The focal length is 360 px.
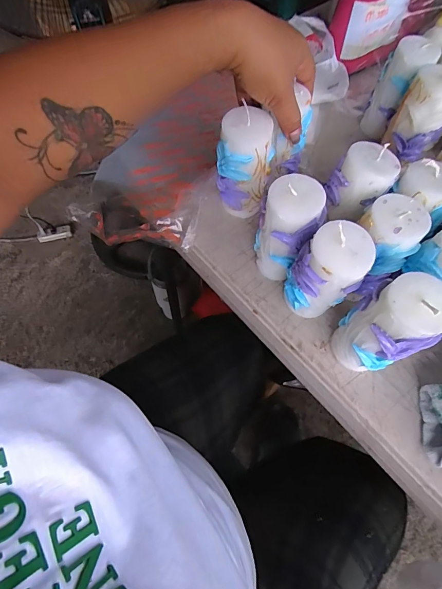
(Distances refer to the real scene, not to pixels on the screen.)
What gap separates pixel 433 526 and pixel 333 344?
0.899 metres

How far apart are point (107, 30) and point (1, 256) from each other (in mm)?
1210

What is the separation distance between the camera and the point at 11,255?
4.103 ft

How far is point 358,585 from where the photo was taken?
0.383 m

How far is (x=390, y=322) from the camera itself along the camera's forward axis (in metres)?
0.245

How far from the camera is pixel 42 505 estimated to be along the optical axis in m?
0.169

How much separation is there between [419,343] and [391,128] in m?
0.293

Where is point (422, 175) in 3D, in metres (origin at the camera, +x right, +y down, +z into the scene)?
(0.168, -0.100, 0.298)

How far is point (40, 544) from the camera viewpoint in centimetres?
15.9

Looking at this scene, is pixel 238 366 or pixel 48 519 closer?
pixel 48 519

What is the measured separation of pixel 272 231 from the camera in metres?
0.301

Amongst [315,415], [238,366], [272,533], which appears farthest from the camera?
[315,415]

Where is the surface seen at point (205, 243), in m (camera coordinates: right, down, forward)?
(-0.017, -0.056, 0.393)

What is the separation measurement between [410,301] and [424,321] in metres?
0.016

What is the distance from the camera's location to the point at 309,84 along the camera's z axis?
1.132 feet

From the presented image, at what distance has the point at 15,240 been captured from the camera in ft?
4.162

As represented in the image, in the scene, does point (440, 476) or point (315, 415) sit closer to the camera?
point (440, 476)

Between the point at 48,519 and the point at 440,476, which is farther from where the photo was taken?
the point at 440,476

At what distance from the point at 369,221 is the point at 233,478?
37.1cm

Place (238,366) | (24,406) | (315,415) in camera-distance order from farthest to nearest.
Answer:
1. (315,415)
2. (238,366)
3. (24,406)

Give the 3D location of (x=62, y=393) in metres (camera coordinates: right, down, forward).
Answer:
(-0.091, 0.057, 0.205)

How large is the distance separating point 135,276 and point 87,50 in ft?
3.273

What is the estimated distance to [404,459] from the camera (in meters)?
0.306
